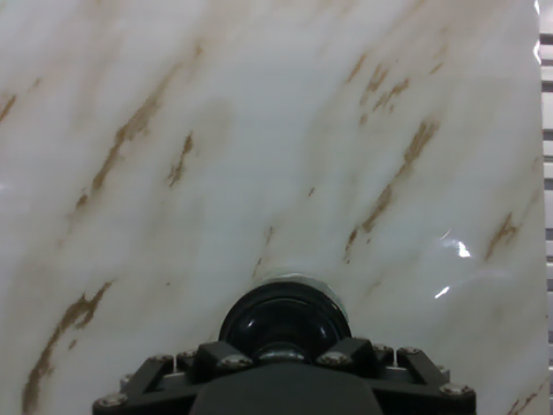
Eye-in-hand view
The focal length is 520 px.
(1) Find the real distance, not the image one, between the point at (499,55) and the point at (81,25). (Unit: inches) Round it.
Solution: 12 inches
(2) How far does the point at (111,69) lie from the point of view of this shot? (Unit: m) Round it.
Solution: 0.38 metres
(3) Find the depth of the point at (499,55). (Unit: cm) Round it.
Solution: 39 centimetres
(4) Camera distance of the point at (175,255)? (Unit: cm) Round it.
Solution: 38 centimetres
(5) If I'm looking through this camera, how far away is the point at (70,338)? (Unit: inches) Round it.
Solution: 15 inches
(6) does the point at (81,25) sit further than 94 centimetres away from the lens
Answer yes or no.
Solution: no
